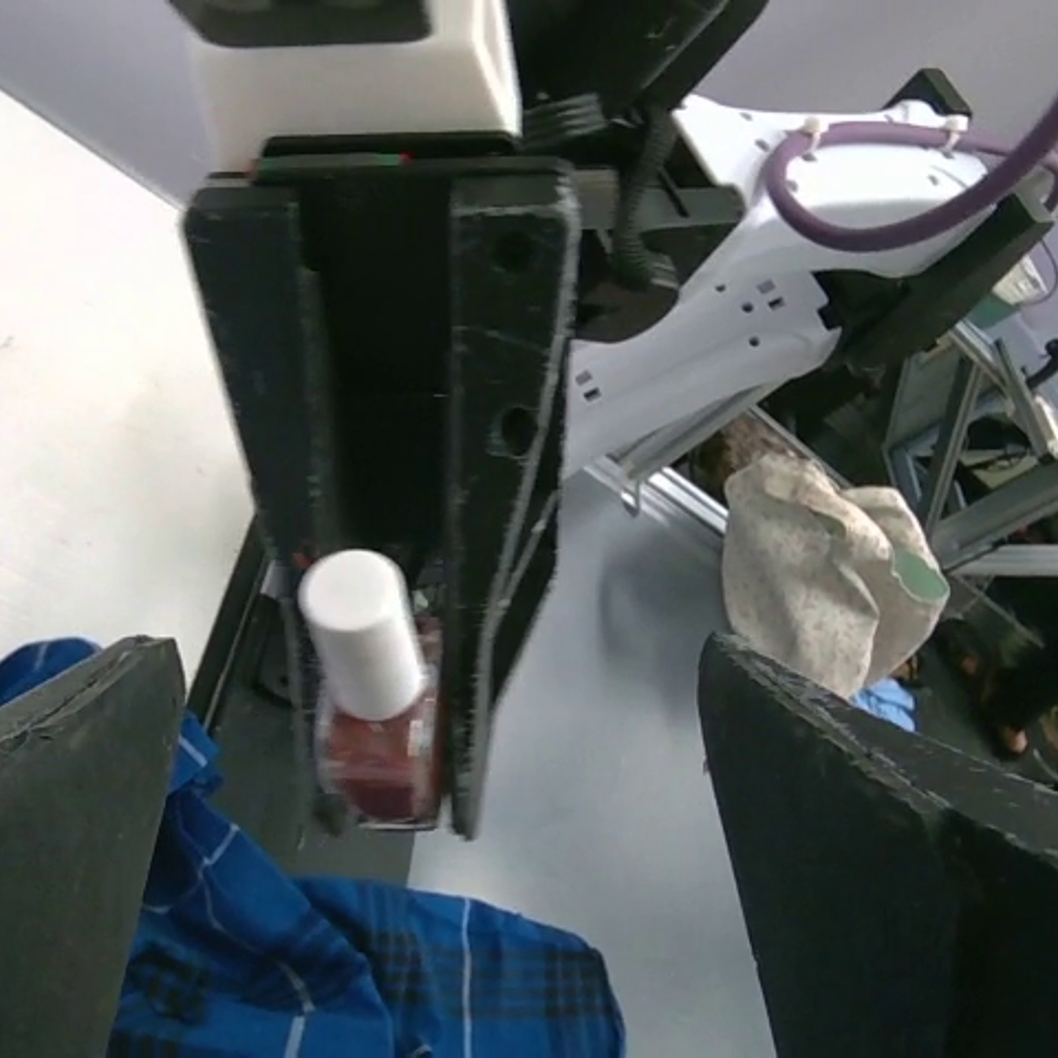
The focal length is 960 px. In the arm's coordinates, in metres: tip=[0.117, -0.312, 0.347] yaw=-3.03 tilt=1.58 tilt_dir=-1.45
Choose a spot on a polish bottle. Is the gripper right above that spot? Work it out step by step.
Polish bottle: at (378, 704)
Going straight down, the gripper lands at: (375, 701)
Offset right in the picture: about 0.003 m
Offset up in the picture: about 0.002 m
Picture right, in the arm's axes = (cos(yaw), sin(yaw)) = (cos(-3.03), sin(-3.03)) = (-0.994, -0.111)
Picture up, in the arm's axes = (-sin(yaw), cos(yaw)) = (0.111, -0.994)
Move = offset right * picture right + offset up * picture up = 0.003 * (-0.994, -0.111) + 0.002 * (0.111, -0.994) = (-0.003, -0.002) m
New position = tip + move = (0.117, -0.312) + (-0.003, -0.002) = (0.114, -0.314) m
Length of the move = sqrt((-0.003)^2 + (-0.002)^2) = 0.004 m
Lined up (within 0.02 m)? 0.004 < 0.02, so yes
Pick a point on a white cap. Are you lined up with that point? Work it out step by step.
White cap: at (353, 594)
Going straight down, the gripper lands at: (375, 701)
Offset right in the picture: about -0.013 m
Offset up in the picture: about 0.008 m
Picture right, in the arm's axes = (cos(yaw), sin(yaw)) = (cos(-3.03), sin(-3.03)) = (-0.994, -0.111)
Picture up, in the arm's axes = (-sin(yaw), cos(yaw)) = (0.111, -0.994)
Move = offset right * picture right + offset up * picture up = -0.013 * (-0.994, -0.111) + 0.008 * (0.111, -0.994) = (0.014, -0.007) m
New position = tip + move = (0.117, -0.312) + (0.014, -0.007) = (0.131, -0.319) m
Length of the move = sqrt(0.014^2 + (-0.007)^2) = 0.016 m
Lined up (within 0.02 m)? 0.016 < 0.02, so yes
